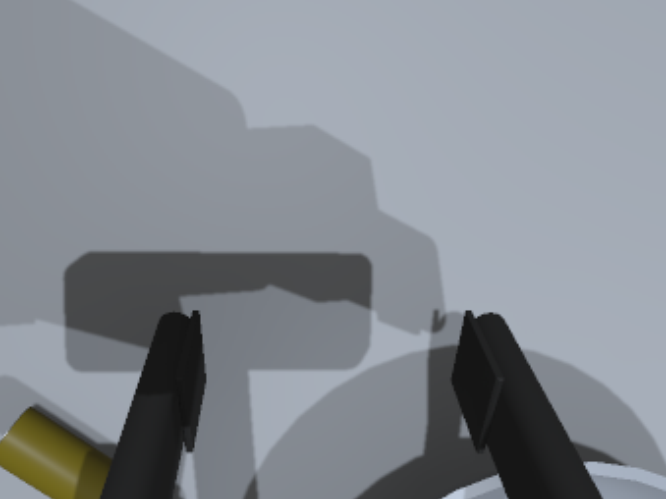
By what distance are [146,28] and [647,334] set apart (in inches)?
6.20

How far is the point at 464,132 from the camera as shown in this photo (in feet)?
0.468

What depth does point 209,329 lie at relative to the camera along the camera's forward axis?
138 millimetres

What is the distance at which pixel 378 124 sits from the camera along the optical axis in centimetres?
13.9

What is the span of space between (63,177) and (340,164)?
0.069 m

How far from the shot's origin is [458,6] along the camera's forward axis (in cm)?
13.8

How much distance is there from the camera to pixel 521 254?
0.149 m

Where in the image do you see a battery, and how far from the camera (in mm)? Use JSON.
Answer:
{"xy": [69, 472], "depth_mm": 123}

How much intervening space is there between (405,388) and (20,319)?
0.335ft

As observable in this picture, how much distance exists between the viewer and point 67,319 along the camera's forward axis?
0.132m

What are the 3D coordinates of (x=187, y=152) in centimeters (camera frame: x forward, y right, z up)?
(13.1, -3.7, 2.4)

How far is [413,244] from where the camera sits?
144 mm

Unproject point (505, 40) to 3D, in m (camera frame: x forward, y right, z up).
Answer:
(0.141, 0.044, 0.054)

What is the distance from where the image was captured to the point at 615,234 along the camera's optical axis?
0.153 meters
